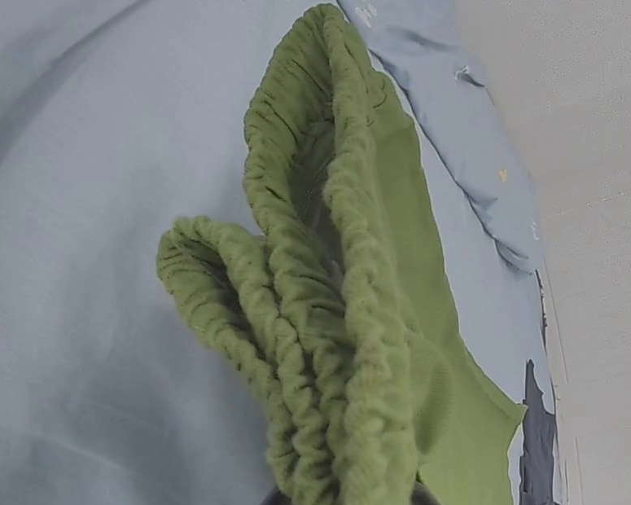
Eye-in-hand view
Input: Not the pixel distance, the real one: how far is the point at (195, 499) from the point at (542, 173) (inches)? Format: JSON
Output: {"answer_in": 60.4}
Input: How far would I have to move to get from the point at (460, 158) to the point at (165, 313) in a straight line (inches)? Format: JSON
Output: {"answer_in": 21.1}
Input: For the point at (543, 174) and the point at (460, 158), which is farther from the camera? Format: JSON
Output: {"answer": "point at (543, 174)"}
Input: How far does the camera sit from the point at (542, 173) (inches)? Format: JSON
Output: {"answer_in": 53.5}
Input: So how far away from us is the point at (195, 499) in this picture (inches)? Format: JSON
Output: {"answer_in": 5.3}
